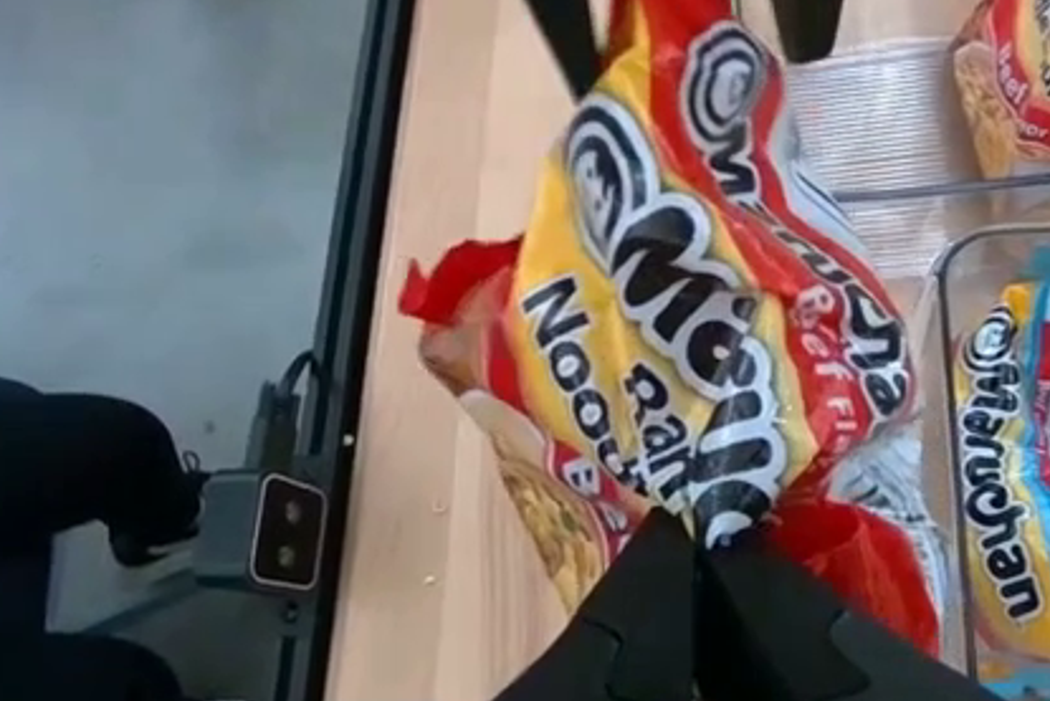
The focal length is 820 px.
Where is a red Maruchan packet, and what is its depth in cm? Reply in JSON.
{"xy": [686, 284], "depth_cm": 9.6}
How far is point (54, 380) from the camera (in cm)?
138.9
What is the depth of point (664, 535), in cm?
9.2
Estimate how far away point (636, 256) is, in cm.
9.7
